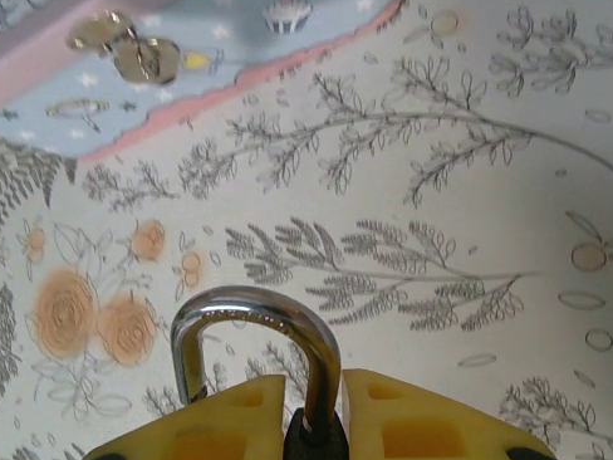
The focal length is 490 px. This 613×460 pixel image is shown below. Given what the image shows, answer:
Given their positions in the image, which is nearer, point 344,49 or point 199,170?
point 344,49

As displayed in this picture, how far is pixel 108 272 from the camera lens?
0.717 feet

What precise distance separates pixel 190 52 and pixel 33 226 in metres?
0.137

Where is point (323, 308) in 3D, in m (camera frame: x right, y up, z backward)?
(0.006, -0.027, -0.172)

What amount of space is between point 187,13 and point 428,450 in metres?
0.137

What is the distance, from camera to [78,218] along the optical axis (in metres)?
0.232

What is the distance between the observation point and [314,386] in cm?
8.8

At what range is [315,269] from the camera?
175 mm

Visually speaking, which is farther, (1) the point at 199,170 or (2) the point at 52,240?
(2) the point at 52,240

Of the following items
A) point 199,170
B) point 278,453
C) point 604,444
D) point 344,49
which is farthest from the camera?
point 199,170

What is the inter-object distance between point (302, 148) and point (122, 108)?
0.075 m

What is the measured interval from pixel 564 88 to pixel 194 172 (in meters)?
0.140

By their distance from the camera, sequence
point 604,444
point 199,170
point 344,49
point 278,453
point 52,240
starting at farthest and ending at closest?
point 52,240 > point 199,170 > point 344,49 > point 604,444 > point 278,453

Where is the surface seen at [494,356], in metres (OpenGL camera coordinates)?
(0.056, -0.037, -0.146)

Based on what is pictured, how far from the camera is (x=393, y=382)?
0.276ft

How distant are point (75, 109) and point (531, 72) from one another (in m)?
0.164

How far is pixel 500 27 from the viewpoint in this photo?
0.158 metres

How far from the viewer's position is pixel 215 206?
197mm

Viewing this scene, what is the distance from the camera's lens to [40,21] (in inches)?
5.67

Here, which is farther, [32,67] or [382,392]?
[32,67]

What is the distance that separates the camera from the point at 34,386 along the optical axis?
229 millimetres

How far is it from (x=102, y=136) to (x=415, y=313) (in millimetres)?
150

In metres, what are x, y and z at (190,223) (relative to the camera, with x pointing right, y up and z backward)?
(-0.048, 0.003, -0.202)
